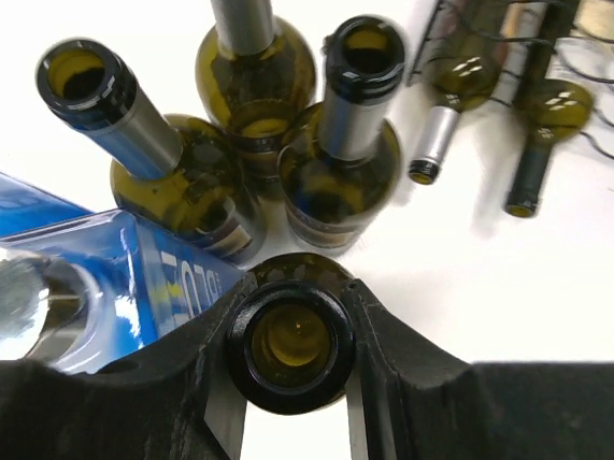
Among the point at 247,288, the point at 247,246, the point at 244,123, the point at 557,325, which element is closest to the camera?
the point at 247,288

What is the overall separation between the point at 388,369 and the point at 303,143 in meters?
0.17

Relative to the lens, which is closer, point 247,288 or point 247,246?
point 247,288

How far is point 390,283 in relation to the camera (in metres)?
0.41

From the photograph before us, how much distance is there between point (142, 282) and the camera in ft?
0.47

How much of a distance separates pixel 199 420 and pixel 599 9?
18.67 inches

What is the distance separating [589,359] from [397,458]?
44.1 cm

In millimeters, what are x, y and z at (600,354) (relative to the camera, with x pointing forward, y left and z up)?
(404, -292, -124)

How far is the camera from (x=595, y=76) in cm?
36.4

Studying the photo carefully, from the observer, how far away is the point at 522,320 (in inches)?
16.10

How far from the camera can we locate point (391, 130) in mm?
229

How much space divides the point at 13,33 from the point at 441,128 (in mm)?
460

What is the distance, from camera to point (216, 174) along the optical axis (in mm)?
232

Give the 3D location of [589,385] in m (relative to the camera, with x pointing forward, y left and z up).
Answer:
(0.033, -0.023, -0.013)

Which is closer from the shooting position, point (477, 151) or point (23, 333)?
point (23, 333)

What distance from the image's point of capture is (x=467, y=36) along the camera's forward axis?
38.2cm

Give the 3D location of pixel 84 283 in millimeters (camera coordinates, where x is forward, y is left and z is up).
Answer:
(125, 66, -16)

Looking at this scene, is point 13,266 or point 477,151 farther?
point 477,151

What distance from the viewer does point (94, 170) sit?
17.06 inches

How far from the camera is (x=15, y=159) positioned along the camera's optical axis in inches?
17.14

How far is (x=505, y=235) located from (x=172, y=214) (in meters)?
0.34

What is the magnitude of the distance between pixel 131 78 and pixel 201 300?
0.11 meters

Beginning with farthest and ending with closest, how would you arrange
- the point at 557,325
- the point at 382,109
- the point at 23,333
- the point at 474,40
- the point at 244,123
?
1. the point at 557,325
2. the point at 474,40
3. the point at 244,123
4. the point at 382,109
5. the point at 23,333
